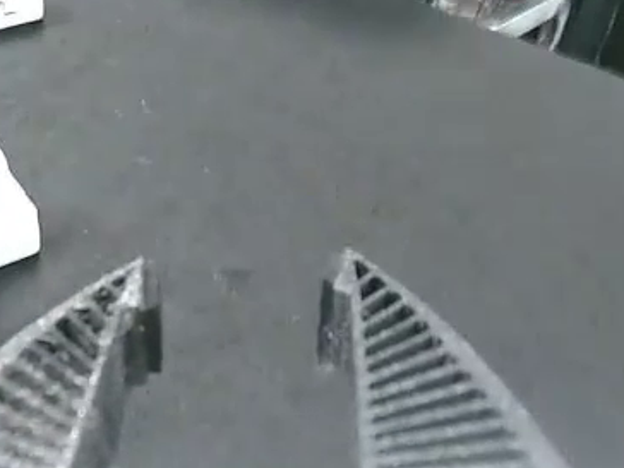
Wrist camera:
Measured from the camera, the spot at pixel (x=271, y=127) is 0.346 m away.
The distance from the camera to the spot at pixel (x=66, y=74) is 0.352 m.
A straight line from the spot at pixel (x=619, y=112) to the spot at pixel (x=66, y=74) would be 0.269 m long.
The additional distance from the camera to the spot at pixel (x=619, y=112), beyond the spot at pixel (x=600, y=228), is 0.065 m.
Taking depth into account, the spot at pixel (x=271, y=127) and the spot at pixel (x=47, y=18) are 0.141 m apart.
The spot at pixel (x=47, y=18) has a depth from the camera of 0.385 m.
The distance between the lens and the spot at pixel (x=438, y=249) is 0.310 m.
